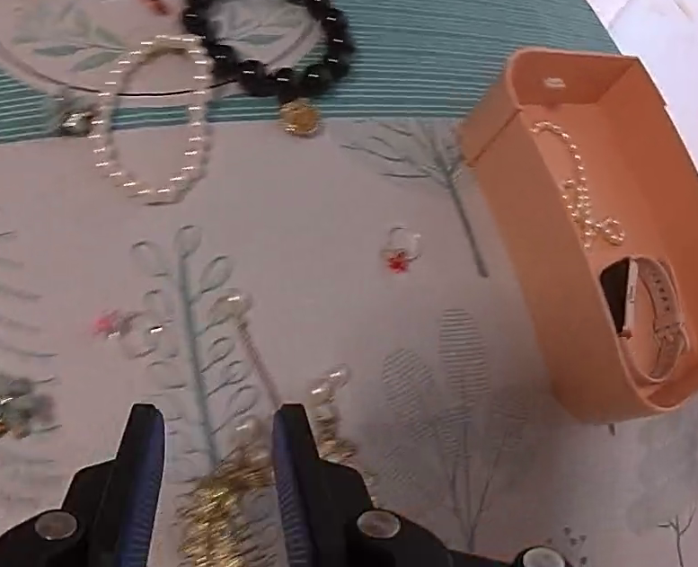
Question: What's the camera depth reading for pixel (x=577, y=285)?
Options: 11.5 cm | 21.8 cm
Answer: 21.8 cm

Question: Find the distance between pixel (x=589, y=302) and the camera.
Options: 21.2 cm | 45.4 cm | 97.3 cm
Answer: 21.2 cm

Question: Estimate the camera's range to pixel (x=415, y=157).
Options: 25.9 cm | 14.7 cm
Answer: 25.9 cm

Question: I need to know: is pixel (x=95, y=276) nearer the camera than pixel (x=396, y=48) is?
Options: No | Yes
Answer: Yes

